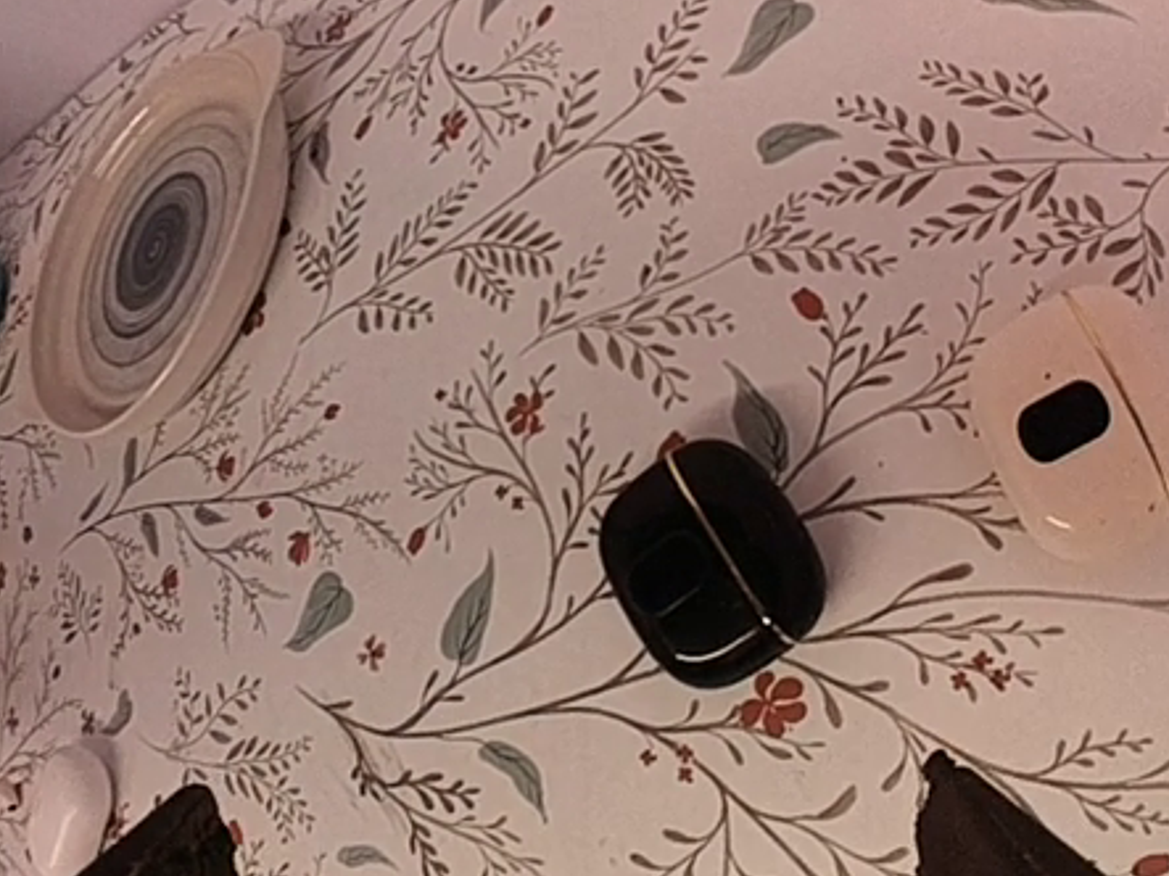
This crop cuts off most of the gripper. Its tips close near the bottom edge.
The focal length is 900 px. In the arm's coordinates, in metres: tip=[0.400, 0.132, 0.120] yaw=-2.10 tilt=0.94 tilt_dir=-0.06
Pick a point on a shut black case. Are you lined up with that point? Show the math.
Shut black case: at (711, 563)
Spot straight below the gripper: (837, 757)
Error right in the image ≈ -0.018 m
Error up in the image ≈ 0.044 m
Image right, in the arm's axes = (cos(yaw), sin(yaw)) = (cos(-2.10), sin(-2.10)) = (-0.505, -0.863)
Image up, in the arm's axes = (-sin(yaw), cos(yaw)) = (0.863, -0.505)
Move = error right × image right + error up × image up = -0.018 × (-0.505, -0.863) + 0.044 × (0.863, -0.505) = (0.047, -0.007) m
Target = tip + move = (0.400, 0.132) + (0.047, -0.007) = (0.447, 0.125) m
Length of the move = √(0.047² + (-0.007)²) = 0.048 m
Lined up (within 0.02 m)? 0.048 ≥ 0.02, so no
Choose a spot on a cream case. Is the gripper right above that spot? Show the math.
Cream case: at (1093, 420)
Spot straight below the gripper: (837, 757)
Error right in the image ≈ 0.065 m
Error up in the image ≈ 0.059 m
Image right, in the arm's axes = (cos(yaw), sin(yaw)) = (cos(-2.10), sin(-2.10)) = (-0.505, -0.863)
Image up, in the arm's axes = (-sin(yaw), cos(yaw)) = (0.863, -0.505)
Move = error right × image right + error up × image up = 0.065 × (-0.505, -0.863) + 0.059 × (0.863, -0.505) = (0.018, -0.086) m
Target = tip + move = (0.400, 0.132) + (0.018, -0.086) = (0.418, 0.046) m
Length of the move = √(0.018² + (-0.086)²) = 0.088 m
Lined up (within 0.02 m)? 0.088 ≥ 0.02, so no
